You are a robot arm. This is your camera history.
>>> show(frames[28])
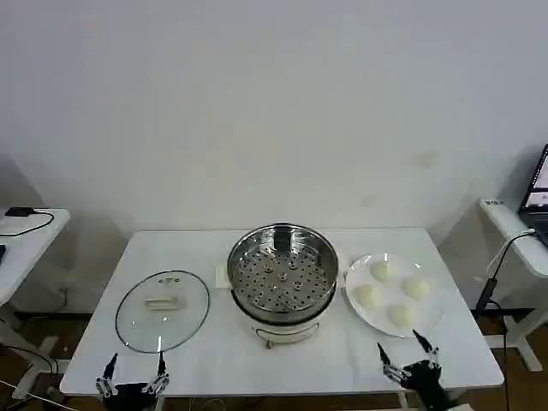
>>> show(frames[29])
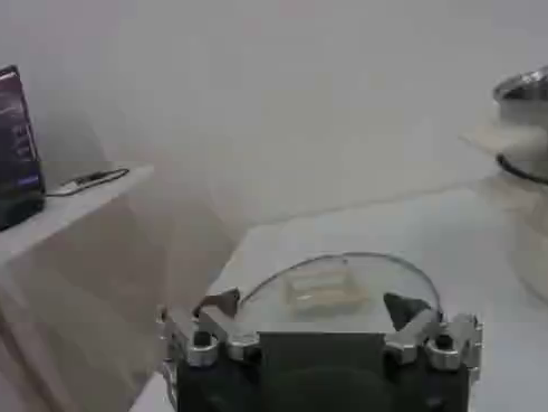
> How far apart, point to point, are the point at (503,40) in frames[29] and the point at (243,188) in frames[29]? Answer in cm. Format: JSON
{"value_cm": 57.4}
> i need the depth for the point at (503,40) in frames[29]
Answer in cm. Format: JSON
{"value_cm": 60.0}
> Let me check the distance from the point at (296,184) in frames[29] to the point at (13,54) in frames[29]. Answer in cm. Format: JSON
{"value_cm": 69.6}
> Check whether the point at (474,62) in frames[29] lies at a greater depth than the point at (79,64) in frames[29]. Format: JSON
{"value": false}
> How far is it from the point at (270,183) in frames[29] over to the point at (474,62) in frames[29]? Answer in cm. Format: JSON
{"value_cm": 45.9}
